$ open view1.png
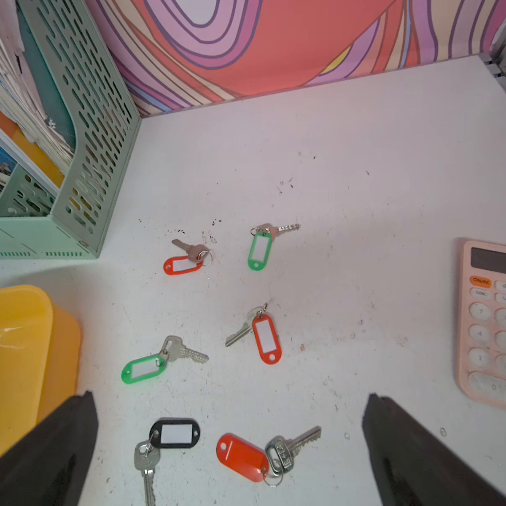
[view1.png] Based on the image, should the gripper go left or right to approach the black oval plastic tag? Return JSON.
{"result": "left"}

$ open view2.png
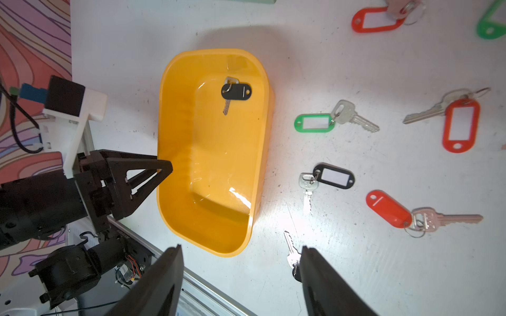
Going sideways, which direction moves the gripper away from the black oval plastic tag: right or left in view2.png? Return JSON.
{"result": "left"}

